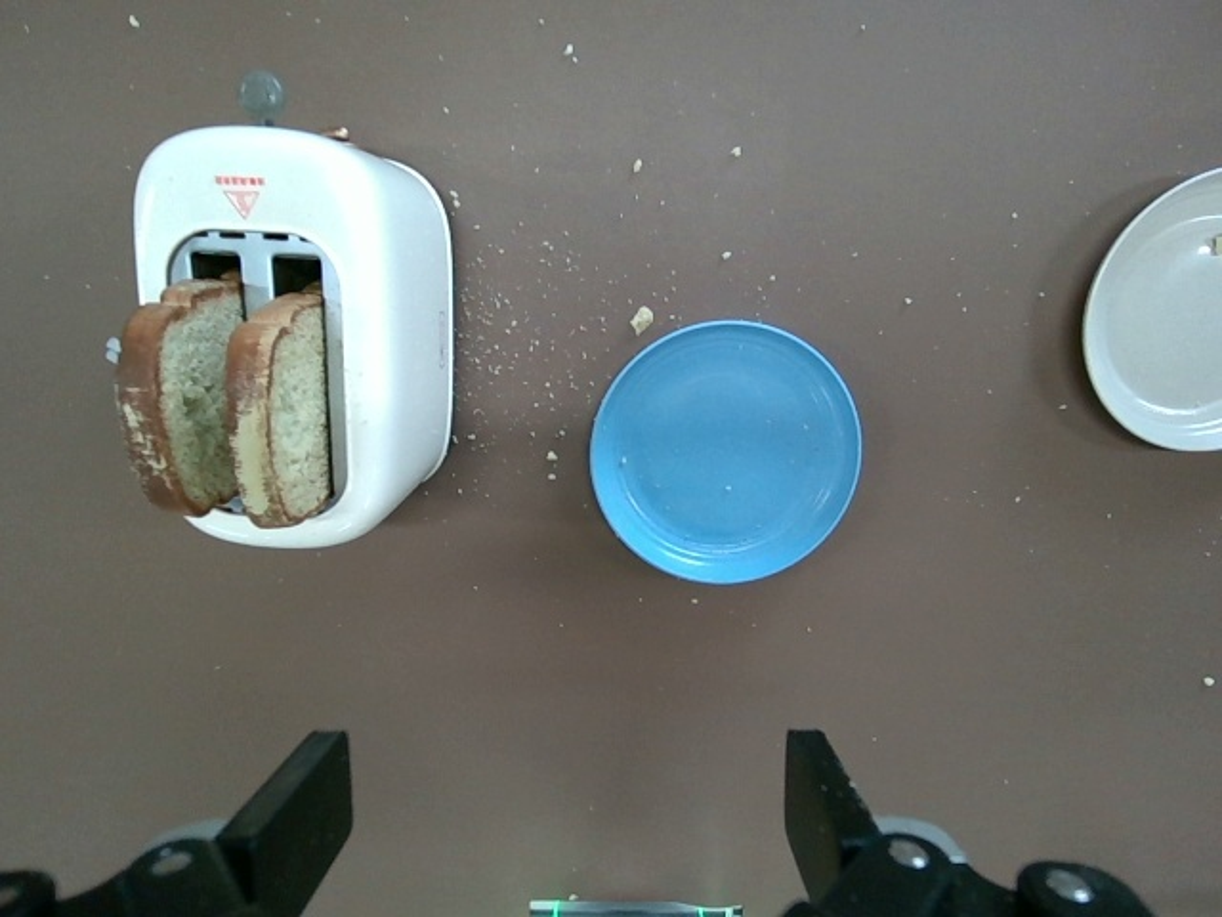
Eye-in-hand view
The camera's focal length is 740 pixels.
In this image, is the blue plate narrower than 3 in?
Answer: no
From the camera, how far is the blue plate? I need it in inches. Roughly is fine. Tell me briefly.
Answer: Depth: 22 in.
